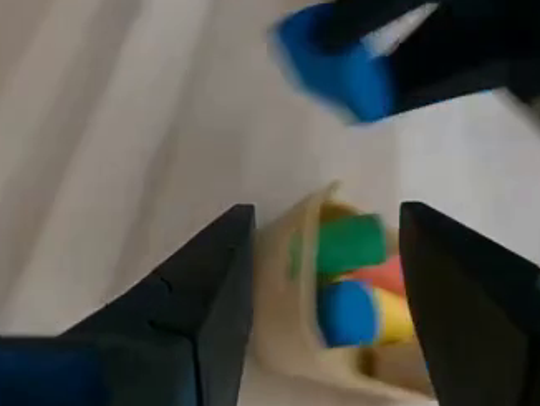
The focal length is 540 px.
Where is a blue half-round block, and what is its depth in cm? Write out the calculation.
Location: (350, 327)
Endpoints: (346, 280), (349, 345)
Size in pixels = √((349 - 346)² + (345 - 280)²) = 65 px
True size ≈ 2.9 cm
Distance = focal length · true size / size in pixels = 540 · 2.9 / 65 = 24.1 cm
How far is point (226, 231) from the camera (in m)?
0.09
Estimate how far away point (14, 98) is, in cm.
25.6
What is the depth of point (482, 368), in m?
0.07
